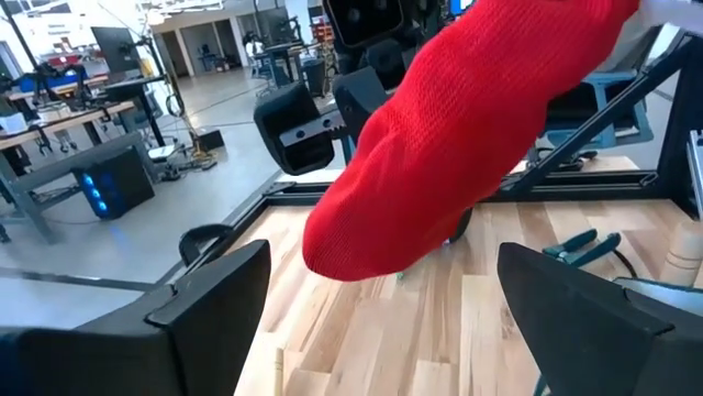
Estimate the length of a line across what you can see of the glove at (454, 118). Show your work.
Actual span ≈ 5.1 cm
Opposite edges: (405, 77), (512, 167)
Apparent span = √((512 − 405)² + (167 − 77)²) = 140 px
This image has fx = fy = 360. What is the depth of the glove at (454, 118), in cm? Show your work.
Distance = focal length × actual span / apparent span = 360 × 5.1 / 140 = 13.1 cm
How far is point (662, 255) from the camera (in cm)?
44.9
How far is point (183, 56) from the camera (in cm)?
505.6
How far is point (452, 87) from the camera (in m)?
0.118
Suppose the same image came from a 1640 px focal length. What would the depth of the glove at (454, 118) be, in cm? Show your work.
Distance = focal length × actual span / apparent span = 1640 × 5.1 / 140 = 59.7 cm
